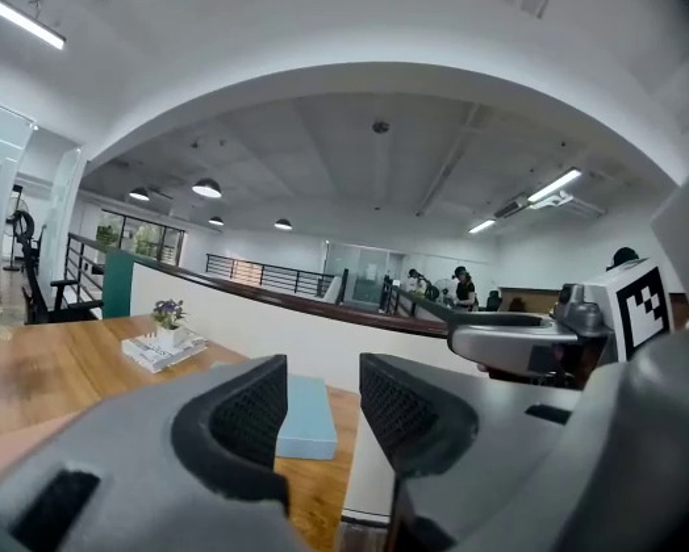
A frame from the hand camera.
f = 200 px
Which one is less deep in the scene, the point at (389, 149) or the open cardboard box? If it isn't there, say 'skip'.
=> skip
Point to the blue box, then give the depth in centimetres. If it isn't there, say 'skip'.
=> (304, 417), 37 cm
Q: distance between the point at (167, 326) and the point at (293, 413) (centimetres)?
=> Approx. 46 cm
